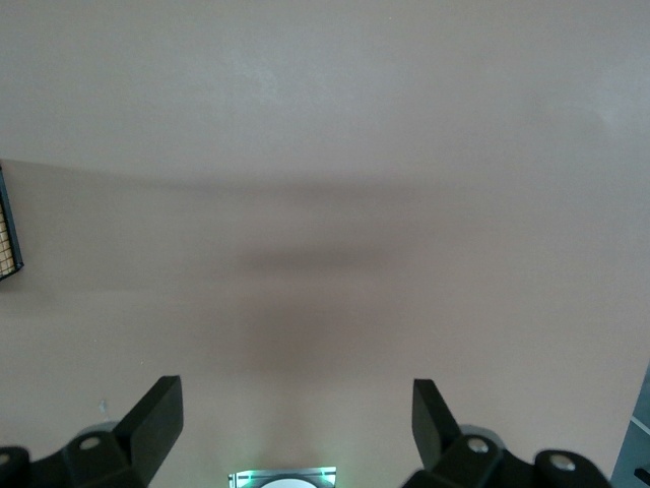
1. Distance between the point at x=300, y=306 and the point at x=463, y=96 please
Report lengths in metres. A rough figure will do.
0.39 meters
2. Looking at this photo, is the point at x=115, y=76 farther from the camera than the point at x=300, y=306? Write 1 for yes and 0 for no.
0
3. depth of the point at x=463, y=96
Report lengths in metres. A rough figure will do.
0.55 meters
